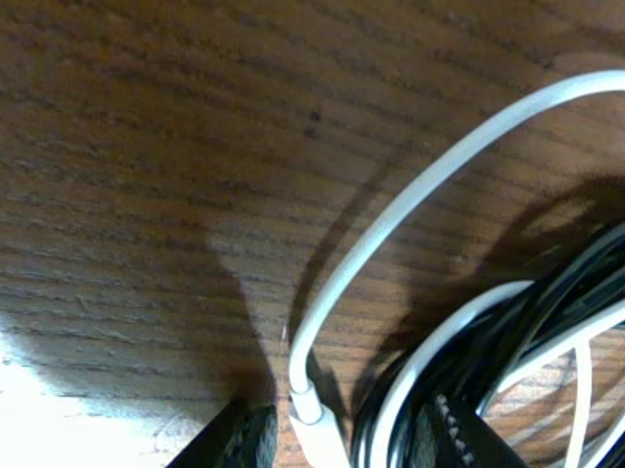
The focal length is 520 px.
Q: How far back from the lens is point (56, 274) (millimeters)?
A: around 71 mm
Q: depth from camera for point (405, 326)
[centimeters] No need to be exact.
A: around 10 cm
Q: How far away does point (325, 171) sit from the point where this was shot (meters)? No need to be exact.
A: around 0.08 m
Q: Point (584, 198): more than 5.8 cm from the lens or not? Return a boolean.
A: true
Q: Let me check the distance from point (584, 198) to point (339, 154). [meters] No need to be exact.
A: around 0.05 m
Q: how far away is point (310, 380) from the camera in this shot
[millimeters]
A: around 97 mm
